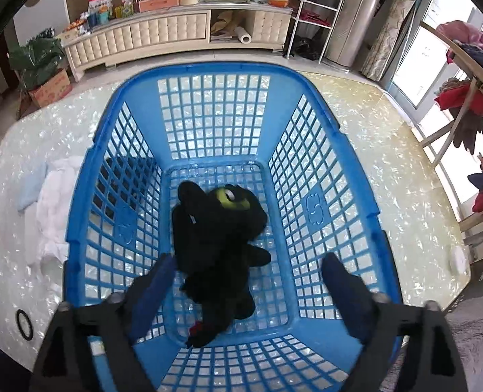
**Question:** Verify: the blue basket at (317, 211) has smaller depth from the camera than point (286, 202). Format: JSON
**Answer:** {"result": true}

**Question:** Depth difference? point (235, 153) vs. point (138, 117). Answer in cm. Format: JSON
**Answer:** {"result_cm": 9.2}

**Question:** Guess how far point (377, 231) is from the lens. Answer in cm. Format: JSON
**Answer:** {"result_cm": 10.1}

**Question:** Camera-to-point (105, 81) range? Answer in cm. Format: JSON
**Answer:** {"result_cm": 105.0}

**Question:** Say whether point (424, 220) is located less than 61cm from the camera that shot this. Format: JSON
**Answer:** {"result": true}

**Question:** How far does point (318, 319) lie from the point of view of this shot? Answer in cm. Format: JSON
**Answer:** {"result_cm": 14.9}

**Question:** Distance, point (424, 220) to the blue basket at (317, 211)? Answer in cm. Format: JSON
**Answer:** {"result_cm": 28.4}

